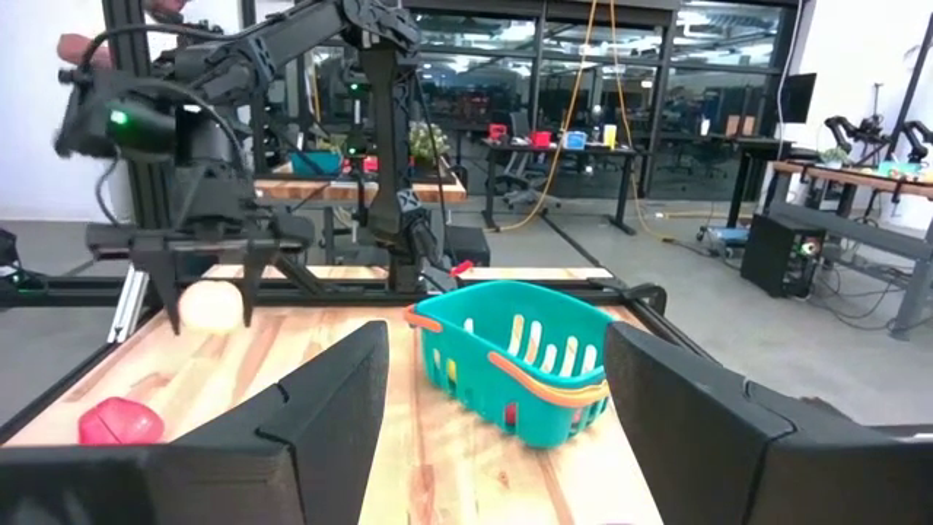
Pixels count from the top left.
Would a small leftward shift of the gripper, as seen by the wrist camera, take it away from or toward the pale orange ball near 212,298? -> Toward.
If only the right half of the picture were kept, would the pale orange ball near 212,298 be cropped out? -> Yes.
